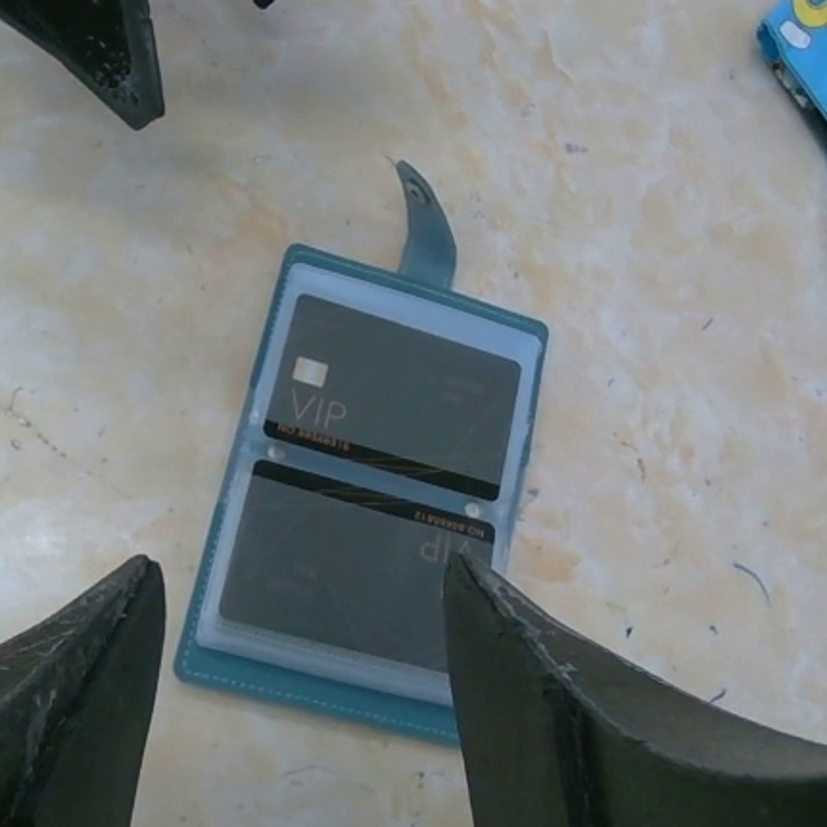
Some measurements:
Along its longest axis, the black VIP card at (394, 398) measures 85 millimetres.
